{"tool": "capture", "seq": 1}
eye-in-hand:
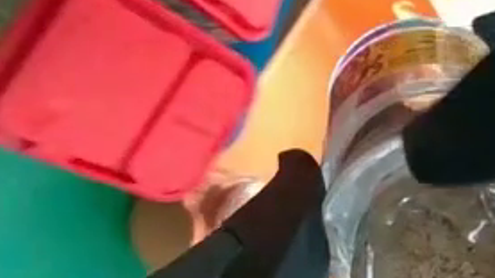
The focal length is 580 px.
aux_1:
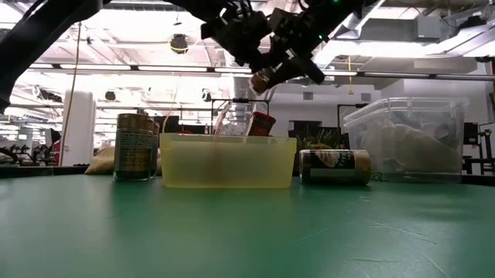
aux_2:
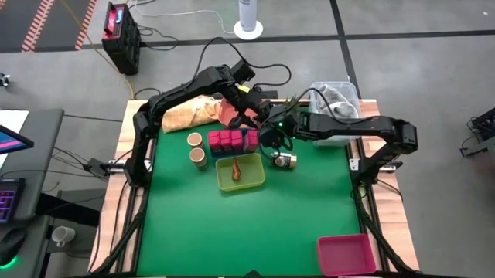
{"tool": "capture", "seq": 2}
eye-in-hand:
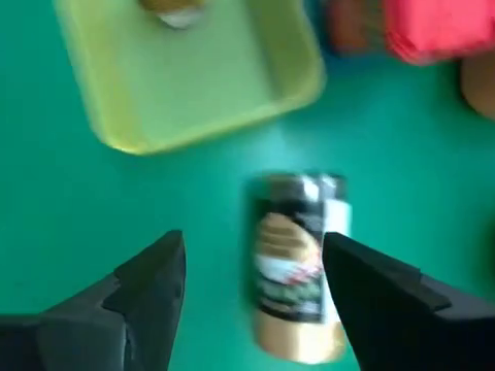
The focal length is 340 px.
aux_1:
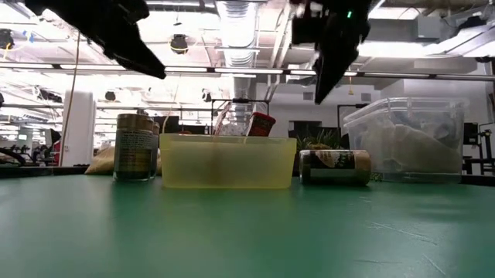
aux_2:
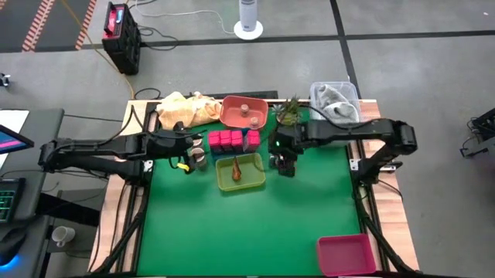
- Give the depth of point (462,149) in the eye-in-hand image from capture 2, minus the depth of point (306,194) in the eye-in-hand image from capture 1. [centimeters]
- 17.9 centimetres
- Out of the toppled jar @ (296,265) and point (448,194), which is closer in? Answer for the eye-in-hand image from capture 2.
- the toppled jar @ (296,265)
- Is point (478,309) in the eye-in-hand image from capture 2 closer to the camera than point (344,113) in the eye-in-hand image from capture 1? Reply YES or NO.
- YES
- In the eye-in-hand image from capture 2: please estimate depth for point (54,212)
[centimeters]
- about 23.6 centimetres
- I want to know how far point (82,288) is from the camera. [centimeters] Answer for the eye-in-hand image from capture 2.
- about 23.8 centimetres
